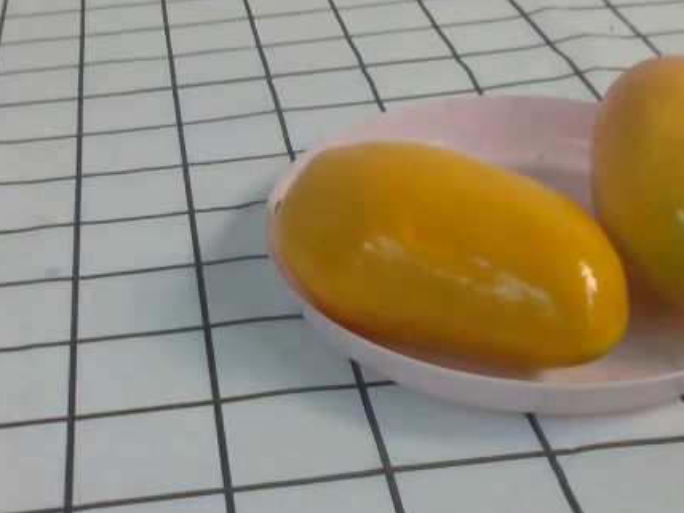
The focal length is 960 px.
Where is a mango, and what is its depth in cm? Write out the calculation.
Pixel: (421, 245)
Opposite edges: (277, 217), (624, 287)
Apparent span = √((624 - 277)² + (287 - 217)²) = 354 px
True span ≈ 11.3 cm
Depth = focal length × true span / apparent span = 960 × 11.3 / 354 = 30.6 cm
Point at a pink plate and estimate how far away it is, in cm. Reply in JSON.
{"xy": [673, 352], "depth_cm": 31.1}
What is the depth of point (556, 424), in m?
0.295
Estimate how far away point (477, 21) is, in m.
0.523
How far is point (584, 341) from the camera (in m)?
0.278
